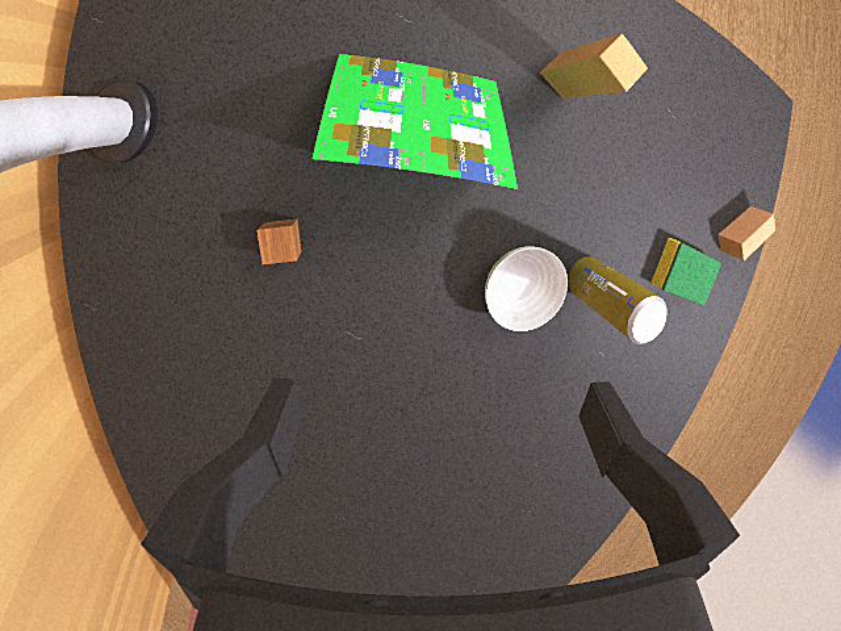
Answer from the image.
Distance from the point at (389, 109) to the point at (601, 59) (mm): 183
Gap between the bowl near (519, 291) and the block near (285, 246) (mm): 196
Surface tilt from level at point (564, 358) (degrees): 0
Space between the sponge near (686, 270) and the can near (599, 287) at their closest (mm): 93
